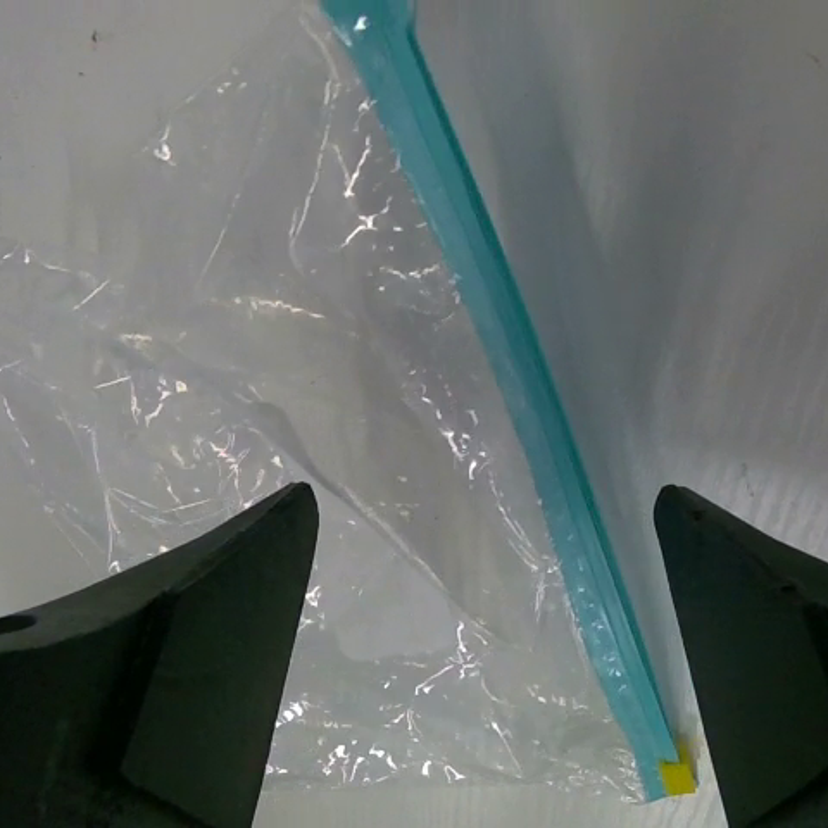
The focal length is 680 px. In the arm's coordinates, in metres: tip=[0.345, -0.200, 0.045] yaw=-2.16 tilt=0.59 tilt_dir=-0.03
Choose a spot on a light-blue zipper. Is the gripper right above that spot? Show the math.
Light-blue zipper: pixel (376, 30)
Going straight down, the gripper lands at: (532, 452)
Error right in the picture ~ -0.041 m
Error up in the picture ~ 0.099 m
Picture right, in the arm's axes = (cos(yaw), sin(yaw)) = (cos(-2.16), sin(-2.16)) = (-0.556, -0.831)
Picture up, in the arm's axes = (-sin(yaw), cos(yaw)) = (0.831, -0.556)
Move = error right * picture right + error up * picture up = -0.041 * (-0.556, -0.831) + 0.099 * (0.831, -0.556) = (0.105, -0.021) m
Goal = tip + move = (0.345, -0.200) + (0.105, -0.021) = (0.450, -0.221) m
Length of the move = sqrt(0.105**2 + (-0.021)**2) = 0.107 m
Lined up (within 0.02 m)? 0.107 >= 0.02, so no
